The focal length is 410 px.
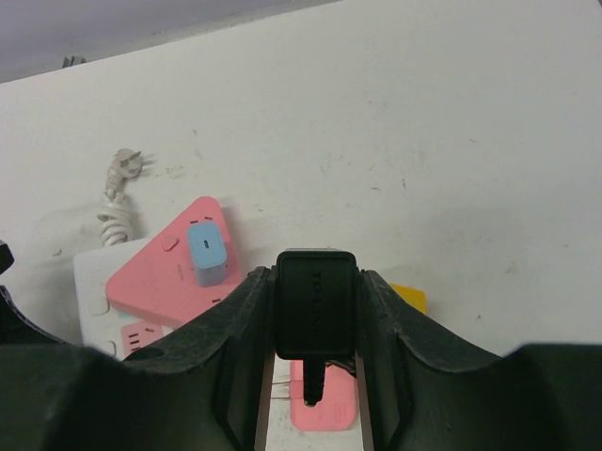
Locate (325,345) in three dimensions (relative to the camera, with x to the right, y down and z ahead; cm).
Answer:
(0.8, 3.9, 13.1)

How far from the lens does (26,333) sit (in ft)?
1.11

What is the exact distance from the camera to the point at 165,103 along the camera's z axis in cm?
52.3

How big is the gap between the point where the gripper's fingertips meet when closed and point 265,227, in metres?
0.28

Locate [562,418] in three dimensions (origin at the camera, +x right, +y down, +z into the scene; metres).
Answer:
(0.020, 0.015, 0.030)

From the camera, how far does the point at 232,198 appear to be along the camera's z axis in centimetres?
45.2

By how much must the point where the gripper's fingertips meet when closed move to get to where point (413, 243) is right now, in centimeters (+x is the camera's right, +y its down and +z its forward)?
(10.4, 0.0, 24.1)

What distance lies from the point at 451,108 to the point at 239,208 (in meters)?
0.25

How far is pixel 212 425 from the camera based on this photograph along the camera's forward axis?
0.218 feet

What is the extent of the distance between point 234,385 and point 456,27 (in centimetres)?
51.3

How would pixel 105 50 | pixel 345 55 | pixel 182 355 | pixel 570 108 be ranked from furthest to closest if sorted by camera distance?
pixel 105 50 > pixel 345 55 > pixel 570 108 > pixel 182 355

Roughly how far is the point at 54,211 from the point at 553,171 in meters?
0.55

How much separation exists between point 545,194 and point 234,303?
14.79 inches

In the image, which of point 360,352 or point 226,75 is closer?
point 360,352

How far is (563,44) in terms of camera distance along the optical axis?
17.08 inches

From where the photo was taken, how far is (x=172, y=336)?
0.280 feet

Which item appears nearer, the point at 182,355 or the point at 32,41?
the point at 182,355

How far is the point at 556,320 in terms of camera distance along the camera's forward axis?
33.8 cm

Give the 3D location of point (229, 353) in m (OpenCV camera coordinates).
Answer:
(-0.014, 0.024, 0.078)

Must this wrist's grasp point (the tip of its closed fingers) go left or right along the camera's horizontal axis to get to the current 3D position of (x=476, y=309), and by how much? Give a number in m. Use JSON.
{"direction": "right", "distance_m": 0.152}

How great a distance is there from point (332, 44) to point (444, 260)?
301mm

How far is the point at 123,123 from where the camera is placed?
1.725 feet

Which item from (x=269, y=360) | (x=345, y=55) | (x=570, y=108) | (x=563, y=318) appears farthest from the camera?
(x=345, y=55)

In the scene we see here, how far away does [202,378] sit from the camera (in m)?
0.06

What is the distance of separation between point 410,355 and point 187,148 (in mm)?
461

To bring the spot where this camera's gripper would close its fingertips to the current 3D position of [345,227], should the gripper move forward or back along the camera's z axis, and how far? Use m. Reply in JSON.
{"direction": "forward", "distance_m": 0.262}

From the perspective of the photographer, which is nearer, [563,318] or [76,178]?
[563,318]
